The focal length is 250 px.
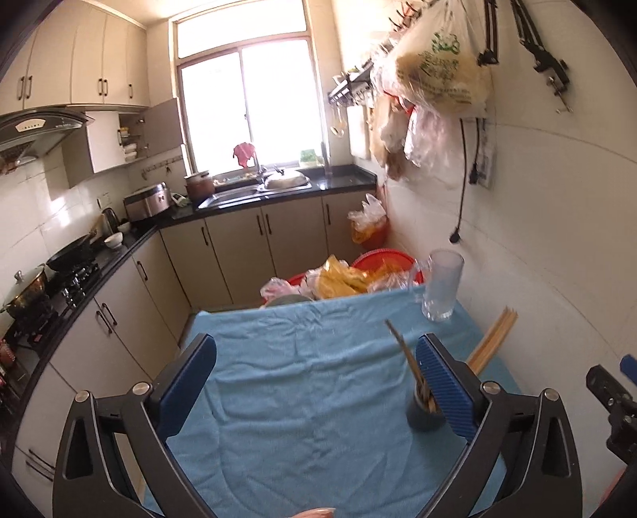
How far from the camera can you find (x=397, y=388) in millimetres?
390

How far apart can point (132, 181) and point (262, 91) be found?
4.447 feet

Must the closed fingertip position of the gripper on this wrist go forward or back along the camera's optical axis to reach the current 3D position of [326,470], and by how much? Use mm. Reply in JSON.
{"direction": "forward", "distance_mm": 143}

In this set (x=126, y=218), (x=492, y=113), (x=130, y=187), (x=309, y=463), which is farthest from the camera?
(x=130, y=187)

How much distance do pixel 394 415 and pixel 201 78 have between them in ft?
7.717

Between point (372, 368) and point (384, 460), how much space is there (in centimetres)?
18.9

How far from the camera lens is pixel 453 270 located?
45.2 centimetres

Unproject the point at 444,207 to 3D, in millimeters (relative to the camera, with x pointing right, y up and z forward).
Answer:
(435, 197, 733)

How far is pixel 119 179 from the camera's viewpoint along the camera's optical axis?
147.0 centimetres

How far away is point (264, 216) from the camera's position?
143.5 cm

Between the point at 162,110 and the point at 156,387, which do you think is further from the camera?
the point at 162,110

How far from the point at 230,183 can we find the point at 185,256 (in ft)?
2.296

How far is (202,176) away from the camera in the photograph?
157.7 cm

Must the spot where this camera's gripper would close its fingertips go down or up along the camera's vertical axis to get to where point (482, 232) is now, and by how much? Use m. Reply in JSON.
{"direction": "up", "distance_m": 0.127}

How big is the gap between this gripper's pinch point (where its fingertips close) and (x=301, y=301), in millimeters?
841

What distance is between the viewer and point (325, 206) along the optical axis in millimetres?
1443

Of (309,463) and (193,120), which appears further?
(193,120)

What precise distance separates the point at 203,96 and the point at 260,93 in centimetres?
48.6

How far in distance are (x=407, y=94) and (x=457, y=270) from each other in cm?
42.8

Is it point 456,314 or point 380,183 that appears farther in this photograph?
point 380,183

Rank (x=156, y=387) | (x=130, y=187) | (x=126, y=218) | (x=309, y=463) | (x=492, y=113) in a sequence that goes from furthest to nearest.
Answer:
(x=130, y=187) > (x=126, y=218) > (x=492, y=113) > (x=309, y=463) > (x=156, y=387)

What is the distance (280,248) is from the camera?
154.9 centimetres

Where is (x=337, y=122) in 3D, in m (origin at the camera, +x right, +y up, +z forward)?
(0.152, 1.062, 1.592)

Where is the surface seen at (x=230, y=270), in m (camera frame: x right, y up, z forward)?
(-0.584, -0.035, 1.590)

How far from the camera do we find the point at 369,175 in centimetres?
146.9

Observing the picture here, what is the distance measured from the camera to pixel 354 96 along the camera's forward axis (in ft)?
4.358

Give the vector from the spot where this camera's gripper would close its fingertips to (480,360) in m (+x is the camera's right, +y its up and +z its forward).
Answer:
(0.224, -0.094, 0.131)
